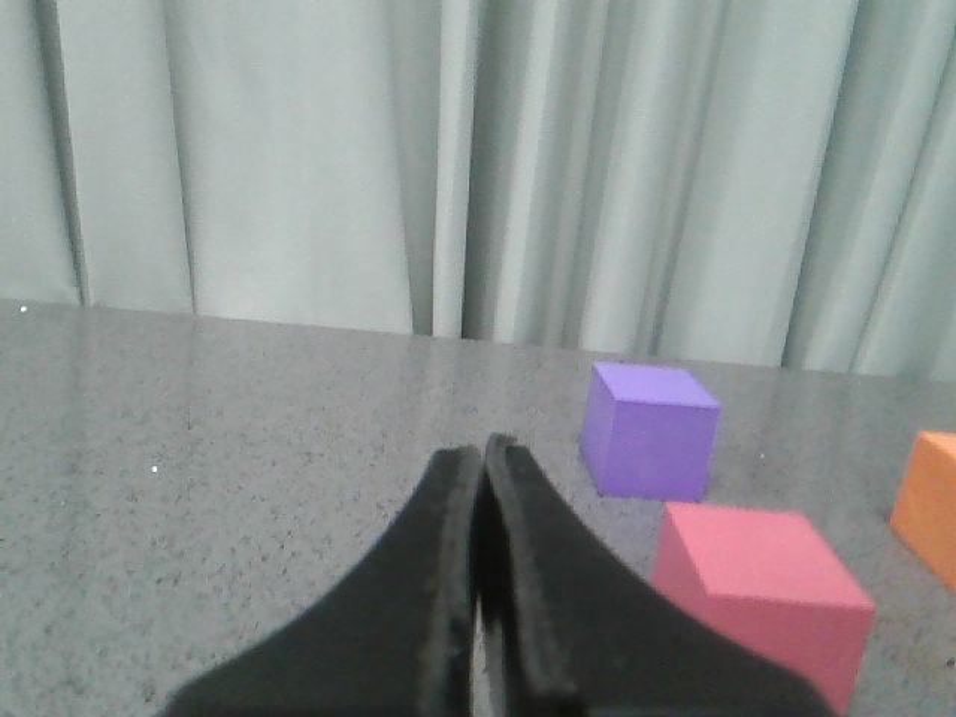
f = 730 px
Looking at the pink-red cube at [762, 590] and the purple cube at [649, 432], the camera sits closer to the pink-red cube.
The purple cube at [649, 432] is approximately 83 mm in width.
